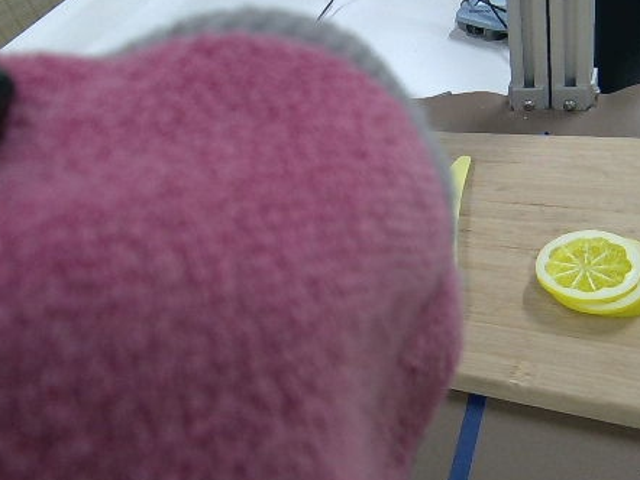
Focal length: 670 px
is the point at column 396, row 249 behind the point at column 458, row 84 depth-wise
no
is the point at column 579, row 61 behind the point at column 420, row 5 depth-wise
no
is the point at column 254, row 194 behind the point at column 500, row 223 depth-wise
no
Report the point-to-point distance between the point at column 254, row 194 and the point at column 157, row 382. (in m)
0.028 m
In this picture, how far from the camera is the point at column 157, row 382 in m?
0.075 m
